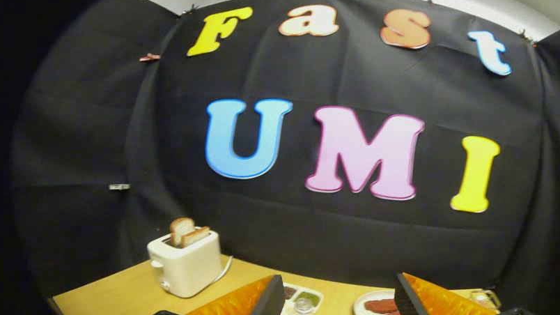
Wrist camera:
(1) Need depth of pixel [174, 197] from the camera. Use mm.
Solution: 891
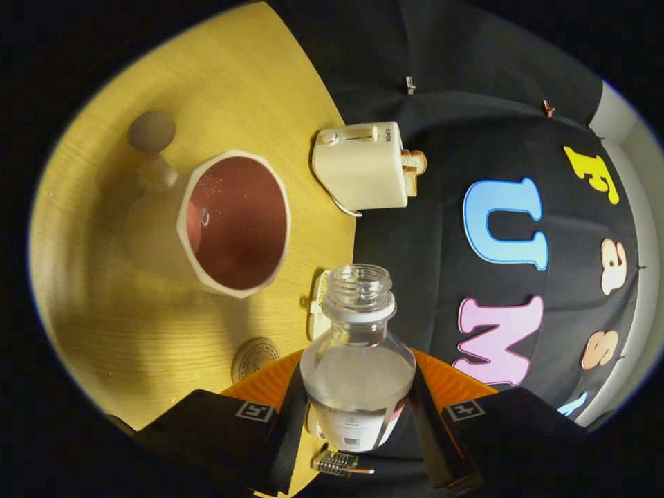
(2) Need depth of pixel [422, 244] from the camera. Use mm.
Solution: 587
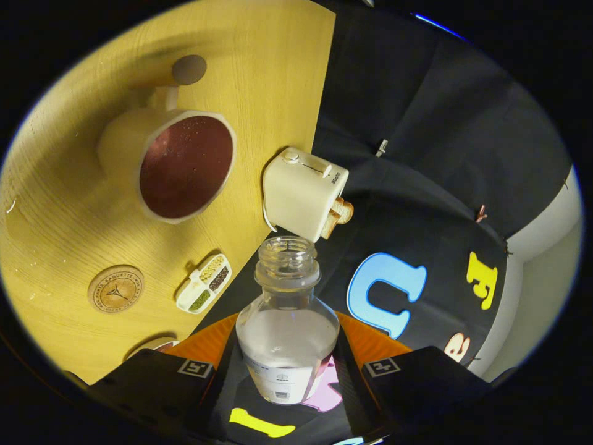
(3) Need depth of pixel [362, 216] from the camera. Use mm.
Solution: 760
